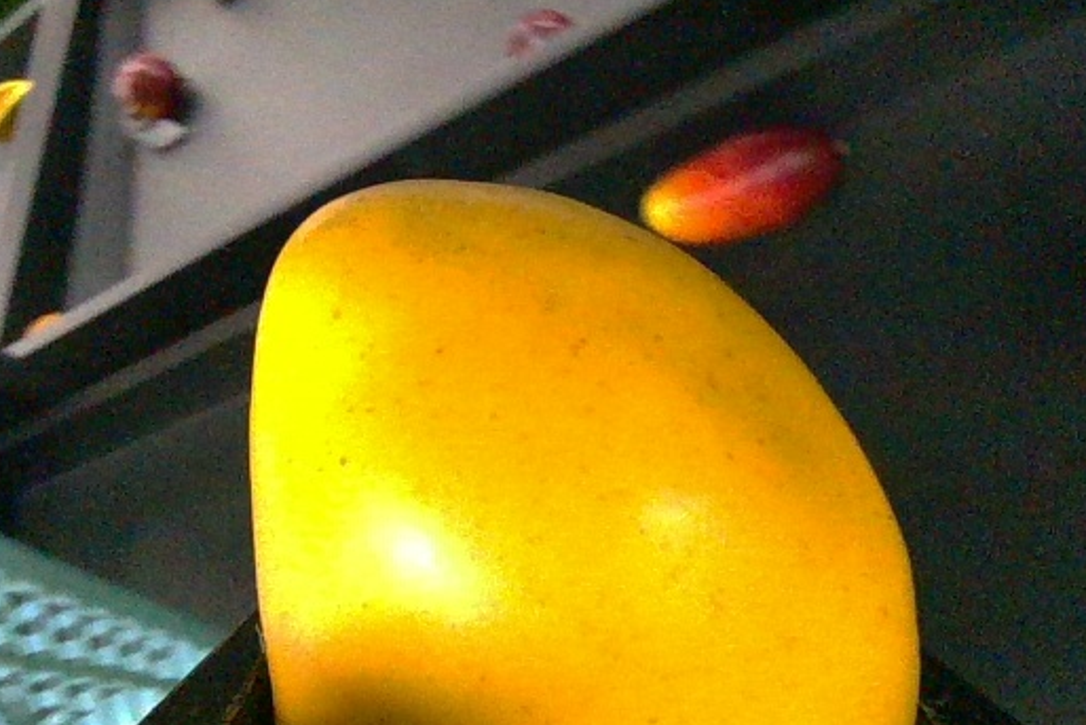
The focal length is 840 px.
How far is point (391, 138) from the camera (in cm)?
68.7
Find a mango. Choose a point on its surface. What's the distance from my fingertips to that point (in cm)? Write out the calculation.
Where the fingertips would meet: at (561, 615), depth ≈ 10.0 cm
Mango: at (579, 544), depth ≈ 6.3 cm
Ahead = object depth - fingertip depth = 6.3 - 10.0 = -3.7 cm
Right of the fingertips ≈ -0.1 cm
Down from the fingertips ≈ -1.4 cm
Total distance = sqrt(ahead^2 + right^2 + down^2) = sqrt((-3.7)^2 + (-0.1)^2 + (-1.4)^2) = 4.0 cm
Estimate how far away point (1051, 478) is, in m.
0.42
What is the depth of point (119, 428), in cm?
81.8
